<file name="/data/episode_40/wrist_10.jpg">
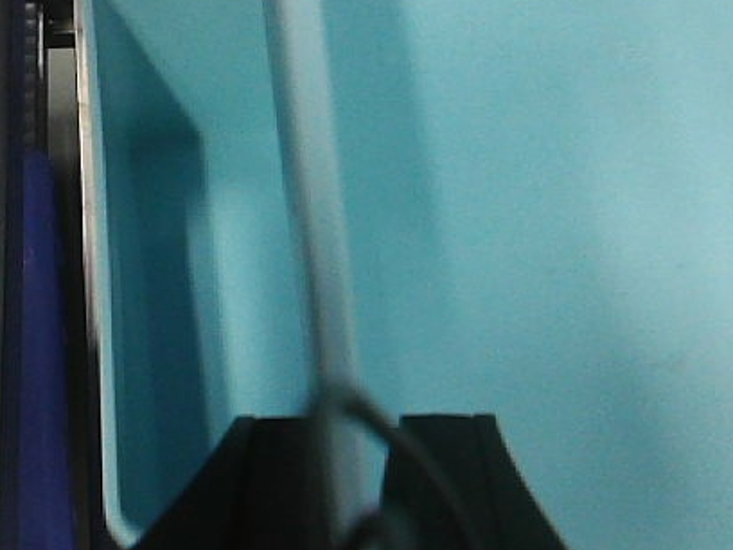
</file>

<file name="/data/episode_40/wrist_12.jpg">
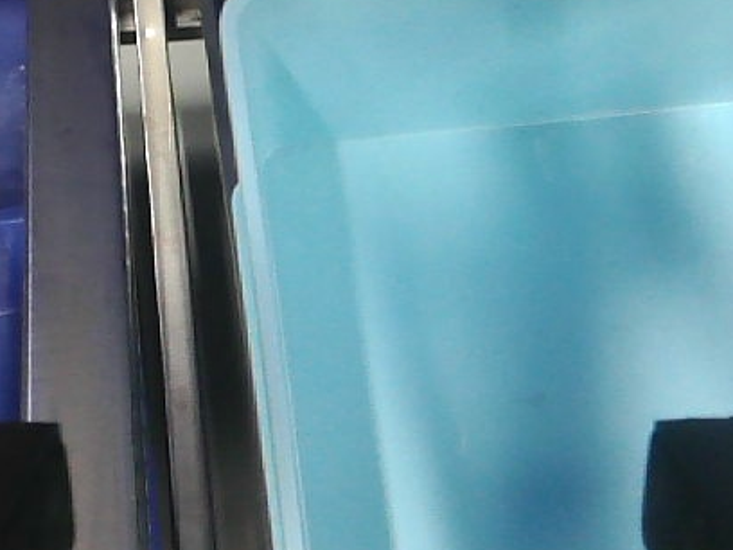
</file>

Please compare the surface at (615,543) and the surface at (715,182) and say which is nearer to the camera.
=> The surface at (615,543)
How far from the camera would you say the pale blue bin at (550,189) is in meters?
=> Roughly 0.337 m
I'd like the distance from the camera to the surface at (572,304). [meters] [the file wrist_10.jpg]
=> Roughly 0.212 m
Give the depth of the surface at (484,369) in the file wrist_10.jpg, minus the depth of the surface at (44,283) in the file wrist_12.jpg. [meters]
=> -0.116 m
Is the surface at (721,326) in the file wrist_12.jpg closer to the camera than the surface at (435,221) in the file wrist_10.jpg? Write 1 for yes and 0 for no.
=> 0
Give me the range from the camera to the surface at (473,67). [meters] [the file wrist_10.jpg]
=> Roughly 0.218 m
